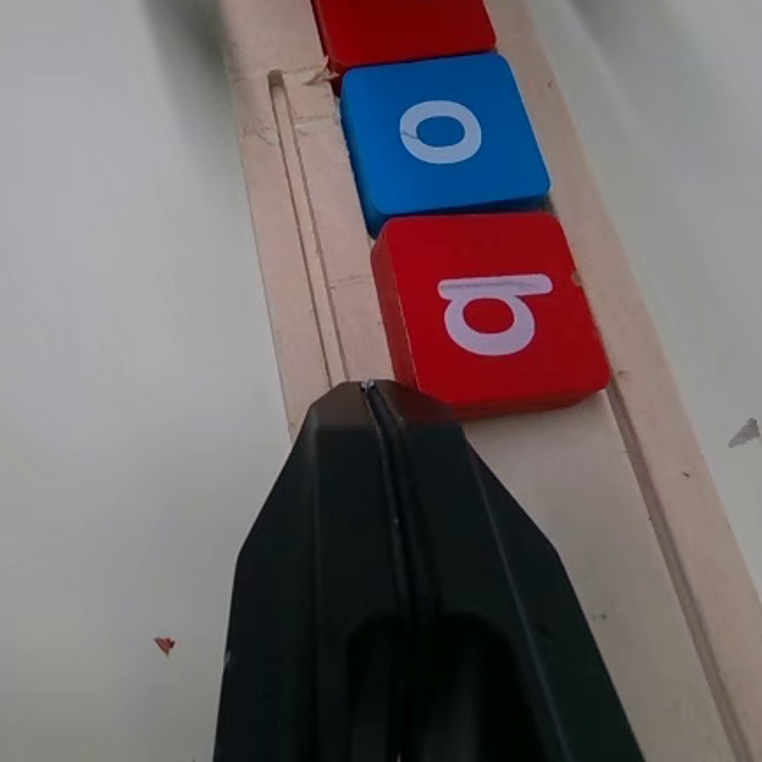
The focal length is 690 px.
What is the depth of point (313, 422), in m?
0.082
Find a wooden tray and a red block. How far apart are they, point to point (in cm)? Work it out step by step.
Wooden tray: at (610, 473), depth ≈ 9.7 cm
Red block: at (492, 332), depth ≈ 9.5 cm
Difference across the image ≈ 2.6 cm
Depth difference = 9.7 − 9.5 = 0.2 cm
Total distance = √(difference across the image² + depth difference²) = √(2.6² + 0.2²) = 2.6 cm
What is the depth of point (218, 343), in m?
0.106
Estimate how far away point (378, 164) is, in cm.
10.5
